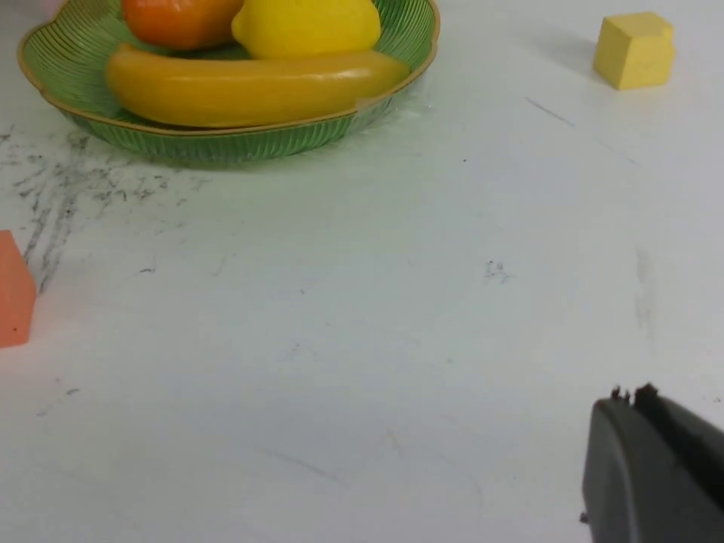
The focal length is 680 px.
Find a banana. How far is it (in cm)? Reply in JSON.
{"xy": [177, 91], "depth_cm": 37.5}
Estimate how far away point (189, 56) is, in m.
0.454
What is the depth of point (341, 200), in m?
0.353
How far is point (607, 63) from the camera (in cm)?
43.5
